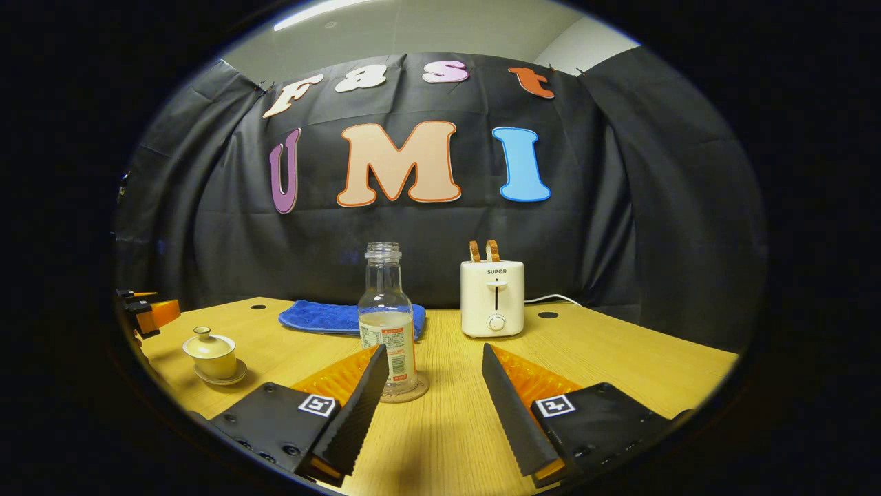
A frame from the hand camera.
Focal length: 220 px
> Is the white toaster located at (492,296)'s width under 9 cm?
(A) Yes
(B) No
B
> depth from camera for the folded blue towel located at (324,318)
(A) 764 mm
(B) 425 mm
B
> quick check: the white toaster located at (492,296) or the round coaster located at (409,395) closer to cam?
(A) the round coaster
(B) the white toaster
A
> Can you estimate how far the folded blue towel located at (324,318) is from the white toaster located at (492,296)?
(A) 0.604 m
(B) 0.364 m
B
